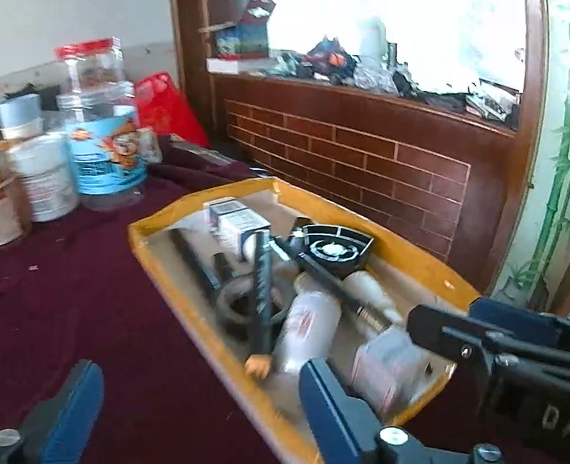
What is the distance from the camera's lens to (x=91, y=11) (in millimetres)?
1308

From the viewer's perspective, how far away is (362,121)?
938mm

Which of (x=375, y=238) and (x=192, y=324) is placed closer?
(x=192, y=324)

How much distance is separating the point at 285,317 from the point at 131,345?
12.0cm

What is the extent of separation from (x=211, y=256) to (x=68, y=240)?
0.588ft

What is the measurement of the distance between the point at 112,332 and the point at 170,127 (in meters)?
1.01

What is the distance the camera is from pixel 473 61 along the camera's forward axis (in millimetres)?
823

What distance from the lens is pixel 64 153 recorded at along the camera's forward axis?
0.40 m

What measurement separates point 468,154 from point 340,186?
0.41 metres

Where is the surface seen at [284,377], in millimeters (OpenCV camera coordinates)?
(2, 81, 192)

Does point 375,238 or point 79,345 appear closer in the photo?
point 79,345

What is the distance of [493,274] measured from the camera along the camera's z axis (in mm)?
846

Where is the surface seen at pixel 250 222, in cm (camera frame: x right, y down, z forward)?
(-3.3, -0.9, 34.4)

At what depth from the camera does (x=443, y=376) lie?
18.8cm

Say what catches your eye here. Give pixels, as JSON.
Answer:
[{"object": "yellow-rimmed tray", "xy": [154, 250]}]

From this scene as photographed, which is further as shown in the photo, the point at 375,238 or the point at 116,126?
the point at 116,126

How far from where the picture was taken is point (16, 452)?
0.05 metres

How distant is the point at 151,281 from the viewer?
0.31 m
